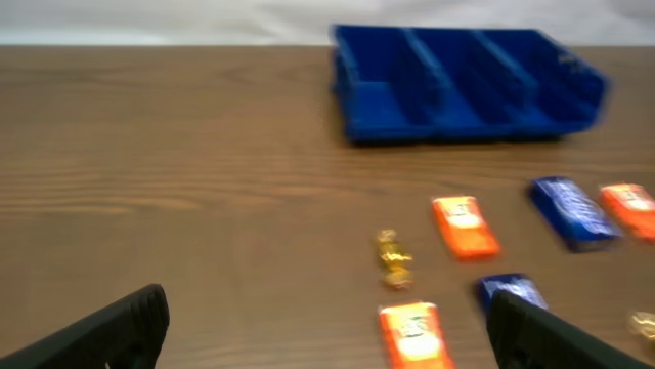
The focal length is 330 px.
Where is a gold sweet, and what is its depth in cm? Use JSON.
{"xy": [391, 259], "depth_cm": 27.5}
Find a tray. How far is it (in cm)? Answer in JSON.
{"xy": [450, 127], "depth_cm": 36.6}
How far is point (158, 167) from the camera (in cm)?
34.1
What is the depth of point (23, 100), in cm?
40.3
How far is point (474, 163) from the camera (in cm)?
38.0
